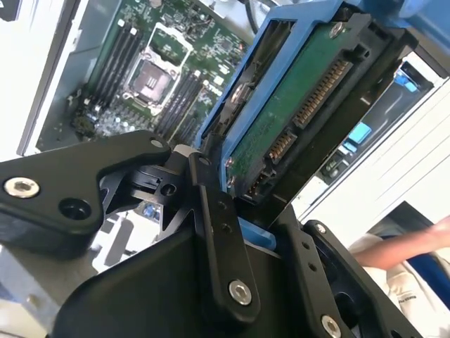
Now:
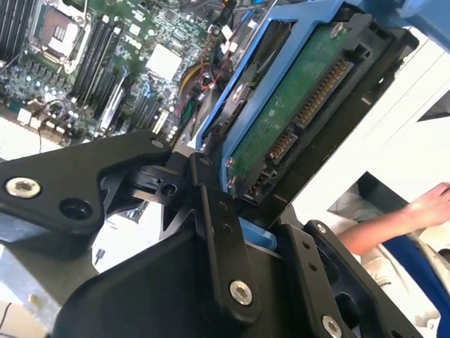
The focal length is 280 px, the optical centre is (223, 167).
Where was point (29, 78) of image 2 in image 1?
[118, 119]
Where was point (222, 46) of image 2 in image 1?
hidden
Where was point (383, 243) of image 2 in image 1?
[408, 260]
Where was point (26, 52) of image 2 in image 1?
[118, 97]
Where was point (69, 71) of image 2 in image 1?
[155, 113]
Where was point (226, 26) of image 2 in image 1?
hidden
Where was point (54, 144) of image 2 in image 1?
hidden
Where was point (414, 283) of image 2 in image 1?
[437, 298]
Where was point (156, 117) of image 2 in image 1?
hidden
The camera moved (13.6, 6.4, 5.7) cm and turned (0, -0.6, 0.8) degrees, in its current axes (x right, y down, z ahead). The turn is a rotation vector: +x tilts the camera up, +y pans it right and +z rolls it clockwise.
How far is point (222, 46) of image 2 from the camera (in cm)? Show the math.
Same point in image 1: hidden, so can't triangulate
Depth by eye ≈ 41.9 cm
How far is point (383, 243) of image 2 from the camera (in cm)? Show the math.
Same point in image 1: (408, 260)
Lens distortion: small
With the camera's turn undone = (408, 260) rotated by (0, 0.6, -0.8) degrees = (414, 258)
Disparity in x = 414 − 383 = 31 px
Pixels from centre = 414 − 223 = 191 px
Depth = (focal length × move right − pixels from centre × move ahead) / disparity = (280 × 13.6 − 191 × 5.7) / 31 = (3808 − 1088.7) / 31 = 2719.3 / 31 = 87.7 cm
